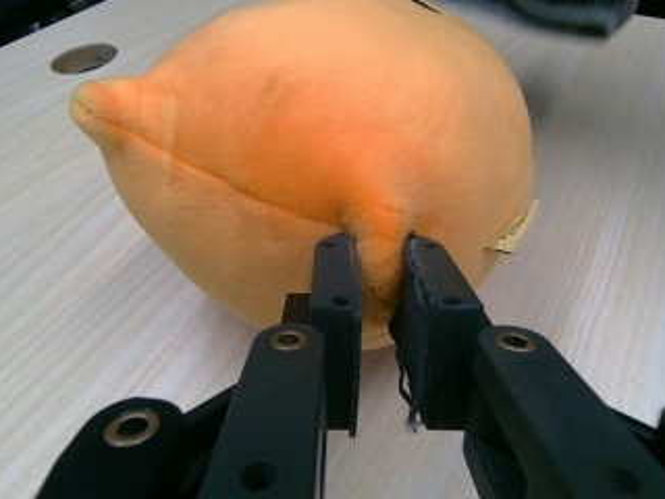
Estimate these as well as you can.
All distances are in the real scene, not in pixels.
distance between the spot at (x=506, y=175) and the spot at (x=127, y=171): 10.0 centimetres.
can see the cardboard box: No.
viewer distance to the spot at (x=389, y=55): 11.7 centimetres.
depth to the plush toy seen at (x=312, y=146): 10.9 centimetres.
